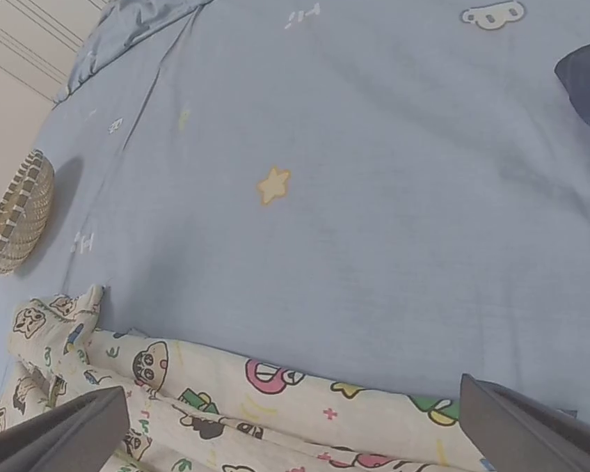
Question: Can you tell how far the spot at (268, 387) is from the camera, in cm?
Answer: 22.0 cm

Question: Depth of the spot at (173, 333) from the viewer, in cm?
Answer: 30.2 cm

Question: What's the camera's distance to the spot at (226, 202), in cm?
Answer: 33.1 cm

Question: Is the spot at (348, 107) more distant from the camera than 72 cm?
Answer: No

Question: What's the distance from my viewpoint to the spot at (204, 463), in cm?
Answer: 21.2 cm

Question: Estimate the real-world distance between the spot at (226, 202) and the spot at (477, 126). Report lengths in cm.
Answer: 22.1 cm

